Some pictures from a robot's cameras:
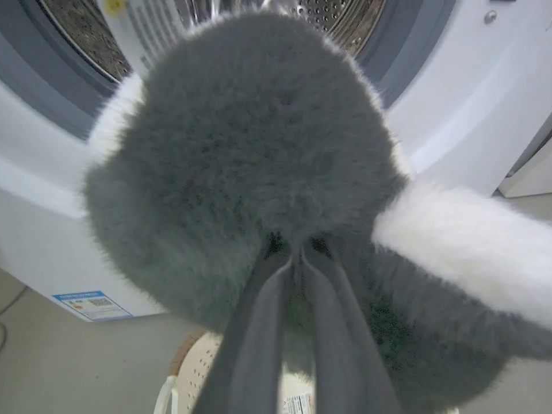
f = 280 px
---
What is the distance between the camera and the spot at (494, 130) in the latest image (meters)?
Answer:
0.250m.
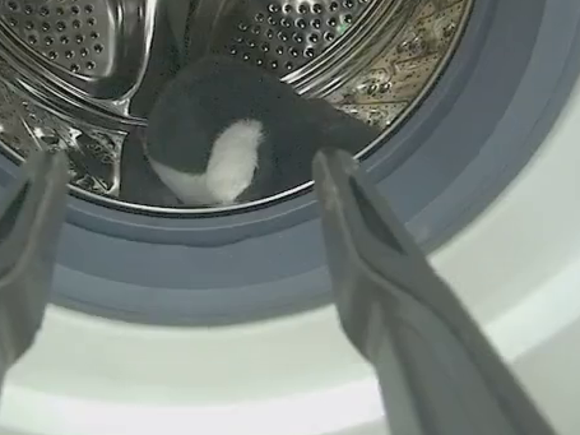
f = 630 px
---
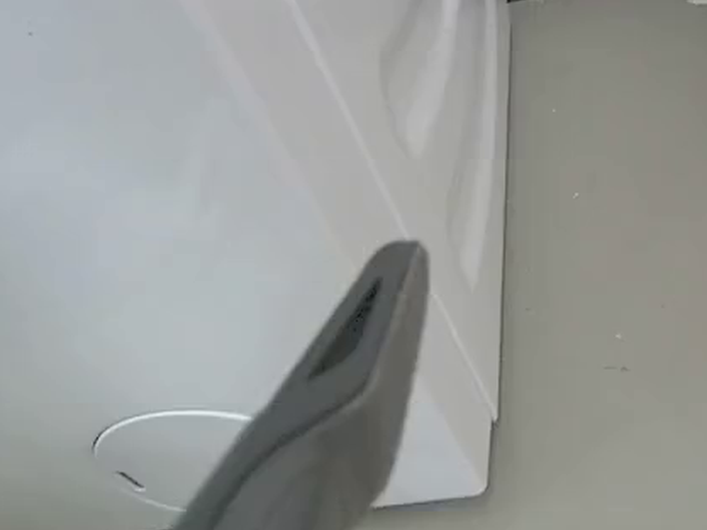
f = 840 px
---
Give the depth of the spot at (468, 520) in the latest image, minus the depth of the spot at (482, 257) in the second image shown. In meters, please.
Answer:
0.103m.
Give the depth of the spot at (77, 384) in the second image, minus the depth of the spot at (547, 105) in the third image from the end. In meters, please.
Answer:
0.135m.
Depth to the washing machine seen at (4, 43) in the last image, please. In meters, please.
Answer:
0.248m.
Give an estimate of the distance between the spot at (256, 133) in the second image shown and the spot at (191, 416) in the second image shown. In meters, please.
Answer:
0.198m.
